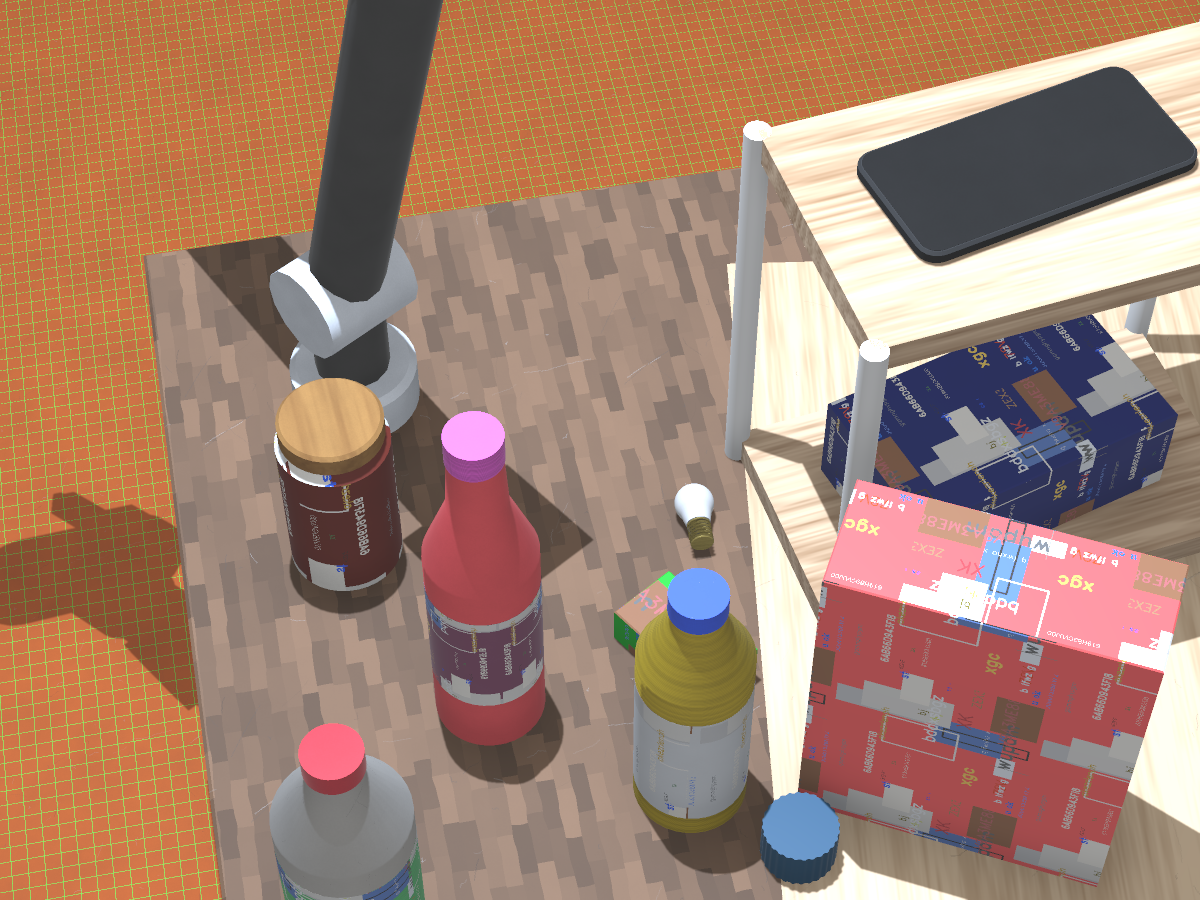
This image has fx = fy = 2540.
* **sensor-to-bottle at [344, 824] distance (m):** 1.16
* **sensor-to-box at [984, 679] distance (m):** 1.20
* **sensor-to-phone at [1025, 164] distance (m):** 1.26
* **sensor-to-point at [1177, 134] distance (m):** 1.27
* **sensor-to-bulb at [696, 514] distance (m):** 1.44
